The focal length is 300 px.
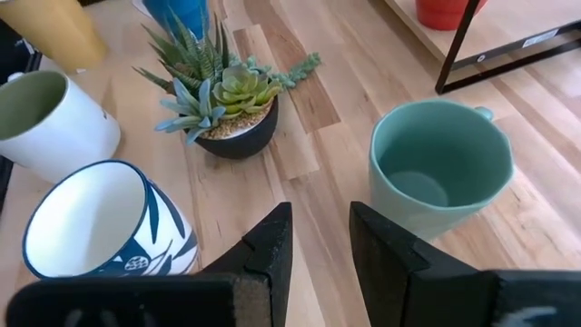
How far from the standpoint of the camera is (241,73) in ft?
0.94

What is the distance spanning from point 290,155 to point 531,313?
0.29 m

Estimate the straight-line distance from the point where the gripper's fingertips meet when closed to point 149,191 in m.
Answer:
0.14

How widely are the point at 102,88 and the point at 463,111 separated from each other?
0.46 meters

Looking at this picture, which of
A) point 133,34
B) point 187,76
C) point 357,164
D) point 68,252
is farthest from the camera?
point 133,34

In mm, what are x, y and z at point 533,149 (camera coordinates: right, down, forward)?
(235, -14, 288)

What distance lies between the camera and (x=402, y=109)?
0.700 ft

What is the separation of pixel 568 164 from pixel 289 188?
26.7cm

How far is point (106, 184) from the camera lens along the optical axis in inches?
8.88

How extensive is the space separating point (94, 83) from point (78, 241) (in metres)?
0.31

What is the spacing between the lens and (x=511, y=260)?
0.791ft

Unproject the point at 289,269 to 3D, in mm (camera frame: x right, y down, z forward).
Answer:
(-2, 31, 88)

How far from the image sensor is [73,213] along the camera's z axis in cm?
21.6

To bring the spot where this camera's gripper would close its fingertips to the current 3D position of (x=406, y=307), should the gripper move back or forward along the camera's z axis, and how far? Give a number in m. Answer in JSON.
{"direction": "back", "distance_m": 0.045}

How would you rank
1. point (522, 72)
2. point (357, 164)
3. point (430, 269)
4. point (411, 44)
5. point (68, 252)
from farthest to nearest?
point (411, 44), point (522, 72), point (357, 164), point (68, 252), point (430, 269)

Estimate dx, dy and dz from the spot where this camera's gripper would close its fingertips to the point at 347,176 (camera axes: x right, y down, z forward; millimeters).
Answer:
(42, -6, 191)

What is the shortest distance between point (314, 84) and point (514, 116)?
22.3cm

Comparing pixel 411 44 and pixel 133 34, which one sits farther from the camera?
pixel 133 34

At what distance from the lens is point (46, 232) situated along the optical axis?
196 mm

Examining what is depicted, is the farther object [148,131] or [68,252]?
[148,131]

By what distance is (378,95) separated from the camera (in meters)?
0.35

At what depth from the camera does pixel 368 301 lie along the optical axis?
0.09 metres

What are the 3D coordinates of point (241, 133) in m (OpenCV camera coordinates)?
(-0.051, -0.029, 0.272)

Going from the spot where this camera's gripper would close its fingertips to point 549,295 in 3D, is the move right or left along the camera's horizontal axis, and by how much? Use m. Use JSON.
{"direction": "right", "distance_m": 0.021}

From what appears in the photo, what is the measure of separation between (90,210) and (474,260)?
1.029 feet

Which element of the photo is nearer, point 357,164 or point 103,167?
point 103,167

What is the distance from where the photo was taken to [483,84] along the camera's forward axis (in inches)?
13.27
